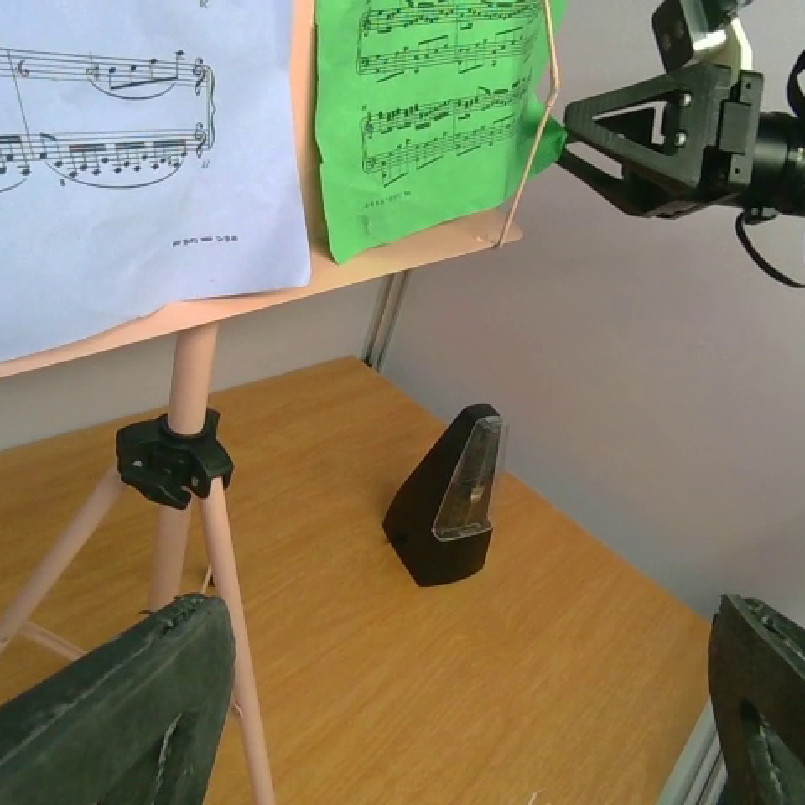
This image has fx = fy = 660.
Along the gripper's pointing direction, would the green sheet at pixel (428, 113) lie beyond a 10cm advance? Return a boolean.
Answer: true
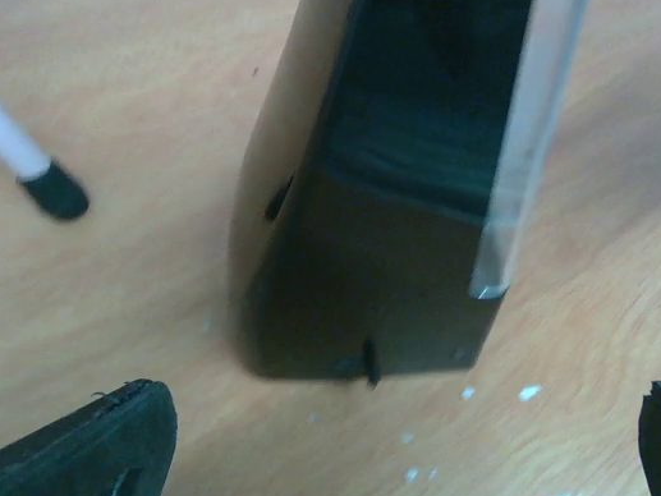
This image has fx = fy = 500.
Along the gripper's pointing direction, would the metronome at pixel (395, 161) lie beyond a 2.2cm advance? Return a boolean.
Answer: true
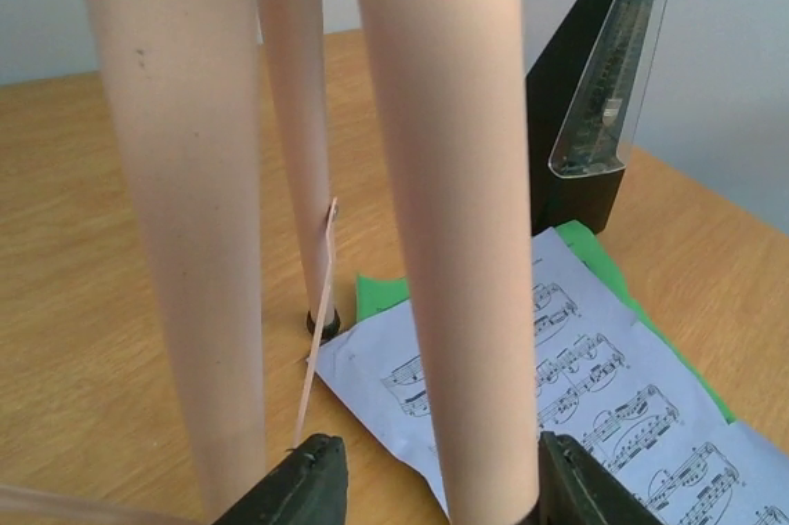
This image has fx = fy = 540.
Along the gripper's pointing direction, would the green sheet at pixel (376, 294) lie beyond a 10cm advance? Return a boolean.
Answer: true
